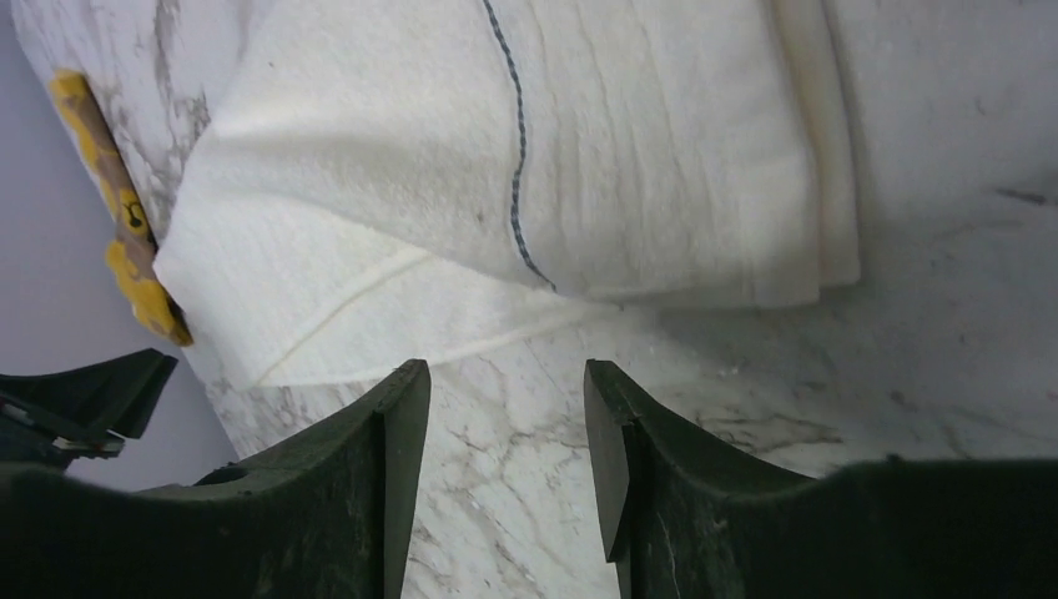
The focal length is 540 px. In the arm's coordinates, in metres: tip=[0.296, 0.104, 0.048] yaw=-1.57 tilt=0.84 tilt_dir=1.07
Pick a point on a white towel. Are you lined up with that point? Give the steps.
White towel: pixel (468, 156)
Where the gripper would land, going straight down: (589, 321)
Offset right in the image ≈ -0.043 m
Offset up in the image ≈ 0.046 m
Image right, in the arm's axes = (cos(yaw), sin(yaw)) = (cos(-1.57), sin(-1.57)) = (0.001, -1.000)
Image up, in the arm's axes = (-sin(yaw), cos(yaw)) = (1.000, 0.001)
Move = offset right * image right + offset up * image up = -0.043 * (0.001, -1.000) + 0.046 * (1.000, 0.001) = (0.046, 0.043) m
Target = tip + move = (0.296, 0.104) + (0.046, 0.043) = (0.342, 0.147) m
Length of the move = sqrt(0.046^2 + 0.043^2) = 0.063 m
Lined up (within 0.02 m)? 0.063 >= 0.02, so no
